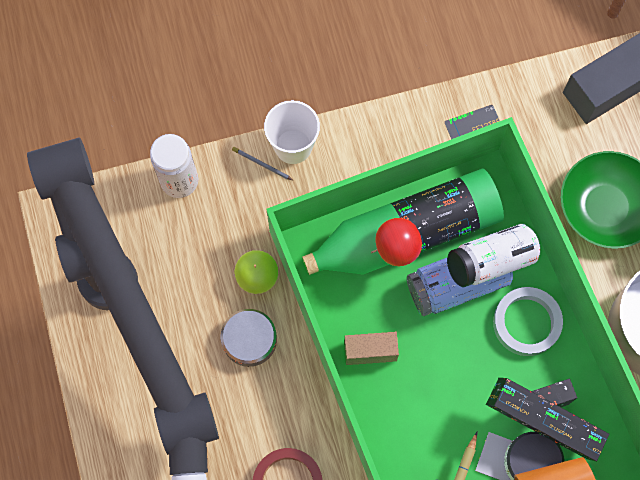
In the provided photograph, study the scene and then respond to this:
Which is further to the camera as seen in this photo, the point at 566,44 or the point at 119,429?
the point at 566,44

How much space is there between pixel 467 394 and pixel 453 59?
4.243 feet

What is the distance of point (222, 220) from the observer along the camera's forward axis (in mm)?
1959

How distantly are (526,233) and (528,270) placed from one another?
132mm

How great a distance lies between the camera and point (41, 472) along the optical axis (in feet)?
8.902

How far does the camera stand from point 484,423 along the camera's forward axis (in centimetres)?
186.6

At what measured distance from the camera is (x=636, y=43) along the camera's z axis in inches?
77.10

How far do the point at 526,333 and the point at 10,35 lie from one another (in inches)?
65.48

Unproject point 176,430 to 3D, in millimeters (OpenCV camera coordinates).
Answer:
(-199, 264, 1707)

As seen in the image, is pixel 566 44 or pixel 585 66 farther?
pixel 566 44

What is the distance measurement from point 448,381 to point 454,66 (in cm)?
126.8

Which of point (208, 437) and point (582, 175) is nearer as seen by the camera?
point (208, 437)

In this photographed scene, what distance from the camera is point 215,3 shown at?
3.023 m

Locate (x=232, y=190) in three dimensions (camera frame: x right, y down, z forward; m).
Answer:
(-0.140, -0.079, 1.973)

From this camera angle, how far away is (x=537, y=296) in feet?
6.218

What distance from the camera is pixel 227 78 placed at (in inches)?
116.86

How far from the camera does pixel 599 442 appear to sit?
1779 millimetres
